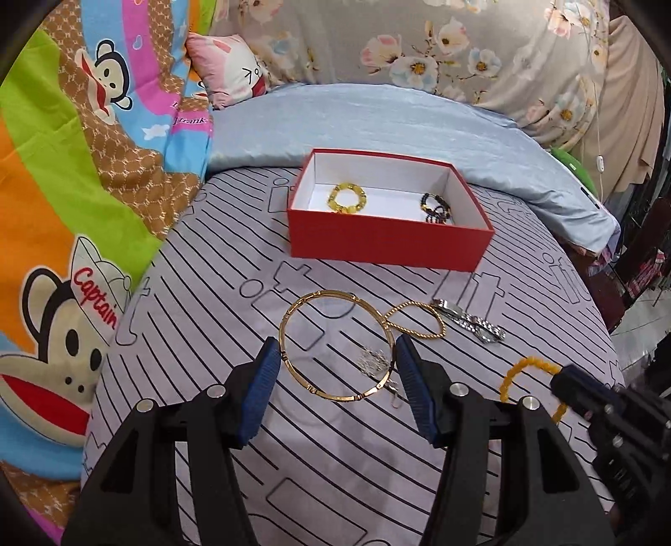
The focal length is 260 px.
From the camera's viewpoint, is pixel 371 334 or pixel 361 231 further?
pixel 361 231

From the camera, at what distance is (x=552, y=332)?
0.753ft

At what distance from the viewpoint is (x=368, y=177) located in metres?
0.400

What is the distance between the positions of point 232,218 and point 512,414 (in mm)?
373

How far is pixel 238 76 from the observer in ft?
2.282

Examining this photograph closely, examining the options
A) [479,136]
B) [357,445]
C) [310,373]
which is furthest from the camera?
[479,136]

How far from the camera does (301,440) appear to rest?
0.553 feet

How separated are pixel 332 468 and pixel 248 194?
0.388m

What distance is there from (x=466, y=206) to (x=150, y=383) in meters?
0.428

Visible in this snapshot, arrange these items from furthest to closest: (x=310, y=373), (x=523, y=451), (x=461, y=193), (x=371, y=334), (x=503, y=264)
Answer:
1. (x=461, y=193)
2. (x=503, y=264)
3. (x=371, y=334)
4. (x=310, y=373)
5. (x=523, y=451)

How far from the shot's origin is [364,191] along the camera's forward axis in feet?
1.287

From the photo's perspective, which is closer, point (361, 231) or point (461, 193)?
point (361, 231)

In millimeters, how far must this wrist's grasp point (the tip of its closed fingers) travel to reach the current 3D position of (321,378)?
93

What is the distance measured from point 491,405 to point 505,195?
535mm

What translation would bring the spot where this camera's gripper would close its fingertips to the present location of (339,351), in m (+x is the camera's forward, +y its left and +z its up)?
(0.093, -0.004, -0.035)

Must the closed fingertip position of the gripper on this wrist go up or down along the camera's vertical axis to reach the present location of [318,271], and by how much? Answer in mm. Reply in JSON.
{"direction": "up", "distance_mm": 37}

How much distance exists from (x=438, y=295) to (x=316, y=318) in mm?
134

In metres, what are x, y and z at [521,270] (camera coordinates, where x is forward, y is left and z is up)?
(0.298, -0.264, 0.004)

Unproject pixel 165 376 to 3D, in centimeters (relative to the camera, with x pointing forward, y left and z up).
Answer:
(18.9, 15.9, -9.7)

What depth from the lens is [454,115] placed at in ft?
2.701

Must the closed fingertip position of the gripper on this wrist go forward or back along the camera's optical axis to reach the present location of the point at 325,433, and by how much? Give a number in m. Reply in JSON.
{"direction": "forward", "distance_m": 0.044}

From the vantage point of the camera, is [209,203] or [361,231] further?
[209,203]

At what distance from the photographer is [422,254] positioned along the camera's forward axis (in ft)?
0.910

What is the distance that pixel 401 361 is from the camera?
0.352 ft

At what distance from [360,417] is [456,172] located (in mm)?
359

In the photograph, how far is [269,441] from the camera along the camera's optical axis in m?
0.166

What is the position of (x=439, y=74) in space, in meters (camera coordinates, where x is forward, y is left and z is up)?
(0.851, -0.475, 0.902)
